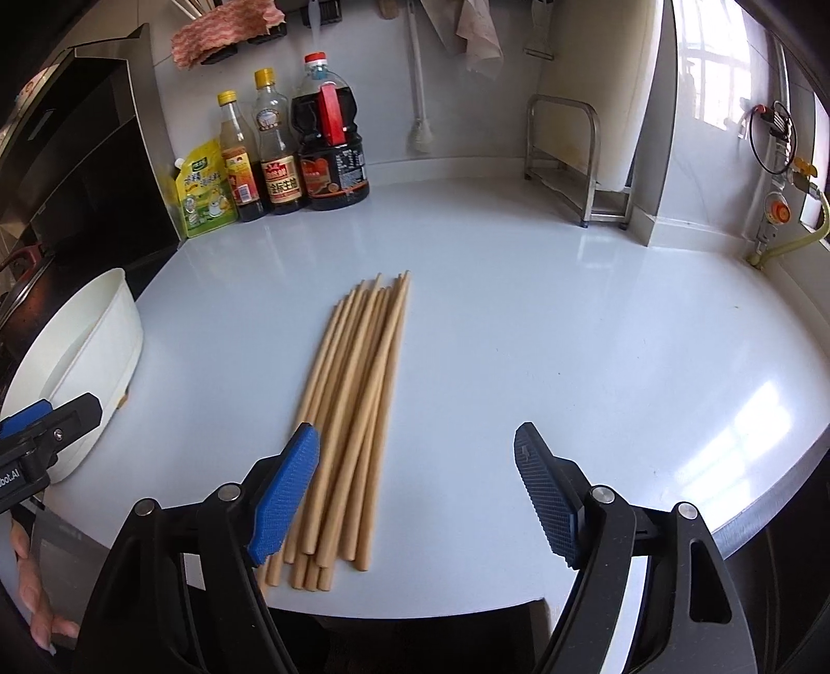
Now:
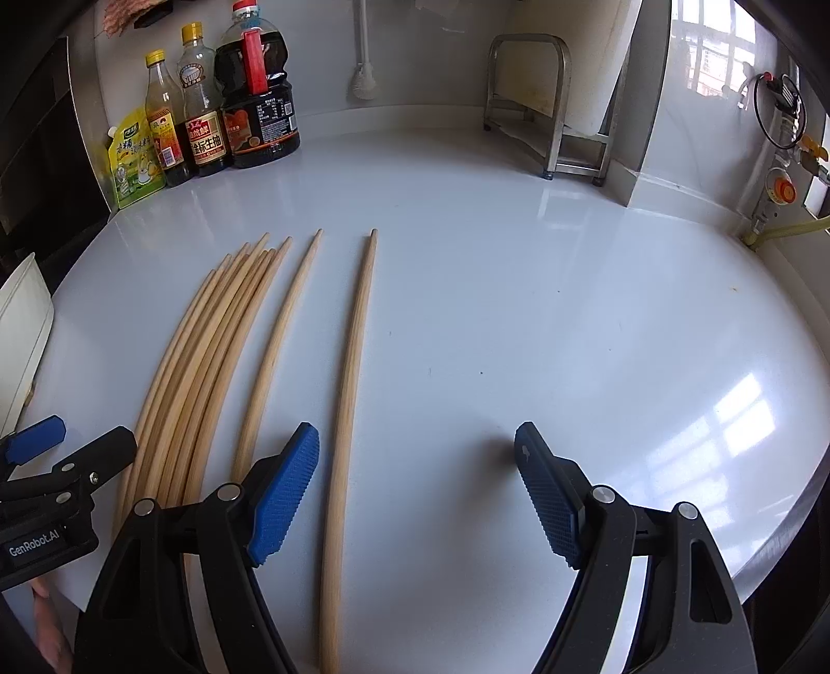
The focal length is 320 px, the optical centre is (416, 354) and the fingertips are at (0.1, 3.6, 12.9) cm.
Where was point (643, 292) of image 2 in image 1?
[660, 315]
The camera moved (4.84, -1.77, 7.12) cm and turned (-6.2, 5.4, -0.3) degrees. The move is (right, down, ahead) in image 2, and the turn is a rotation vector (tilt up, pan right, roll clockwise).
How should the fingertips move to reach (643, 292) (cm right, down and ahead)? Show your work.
In image 1: (660, 315)
Lens distortion: too large to triangulate
Depth by eye ≈ 17.8 cm
Right of the camera ≈ 15.7 cm
Down from the camera ≈ -4.3 cm
Offset = (right, down, depth) − fingertips = (15.7, -4.3, 17.8) − (0.1, 3.6, 12.9) = (15.6, -7.9, 4.9) cm
Would the fingertips close on that exact spot? no
